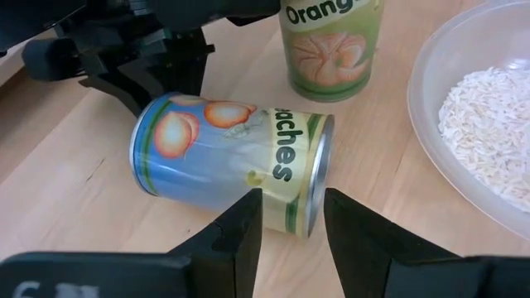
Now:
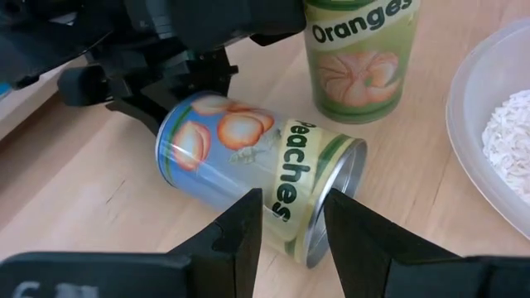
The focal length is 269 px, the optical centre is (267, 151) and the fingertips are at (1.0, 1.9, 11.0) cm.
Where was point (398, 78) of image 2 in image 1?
[366, 59]
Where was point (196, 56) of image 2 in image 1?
[173, 35]
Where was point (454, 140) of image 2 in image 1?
[413, 115]
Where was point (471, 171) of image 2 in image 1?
[426, 144]
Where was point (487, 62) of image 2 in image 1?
[445, 45]
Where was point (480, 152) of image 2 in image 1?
[435, 127]
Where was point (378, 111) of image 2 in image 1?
[349, 90]
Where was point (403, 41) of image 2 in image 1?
[370, 25]
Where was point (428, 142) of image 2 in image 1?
[393, 119]
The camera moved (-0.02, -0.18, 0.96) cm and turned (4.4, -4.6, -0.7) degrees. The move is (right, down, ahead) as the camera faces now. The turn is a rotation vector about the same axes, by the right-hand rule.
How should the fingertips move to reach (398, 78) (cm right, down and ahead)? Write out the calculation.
Match in image 1: (366, 59)
Lens distortion: small
Corrected for the turn = (366, 59) rotated by (-4.4, 4.6, 0.7) degrees = (390, 80)
Parallax in x = 390 - 398 = -8 px, too small to triangulate
Estimated depth ~ 17.1 cm
Right of the camera = (x - centre x) * depth / focal length = (398 - 267) * 17.1 / 269 = 8.3 cm
Down from the camera = (y - centre y) * depth / focal length = (78 - 151) * 17.1 / 269 = -4.6 cm
From the fingertips = (right, down, depth) - fingertips = (8.3, -4.6, 17.1) - (1.0, 1.9, 11.0) = (7.3, -6.5, 6.1) cm
Is that point where the fingertips would close? no
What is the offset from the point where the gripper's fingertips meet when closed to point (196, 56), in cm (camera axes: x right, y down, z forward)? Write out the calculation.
Match in image 1: (173, 35)
Lens distortion: small
Corrected for the turn = (173, 35) rotated by (-4.4, 4.6, 0.7) degrees = (200, 60)
Parallax in x = 200 - 196 = 4 px, too small to triangulate
Estimated depth ~ 15.1 cm
Right of the camera = (x - centre x) * depth / focal length = (196 - 267) * 15.1 / 269 = -4.0 cm
Down from the camera = (y - centre y) * depth / focal length = (56 - 151) * 15.1 / 269 = -5.3 cm
From the fingertips = (right, down, depth) - fingertips = (-4.0, -5.3, 15.1) - (1.0, 1.9, 11.0) = (-5.0, -7.2, 4.1) cm
Is that point where the fingertips would close? no
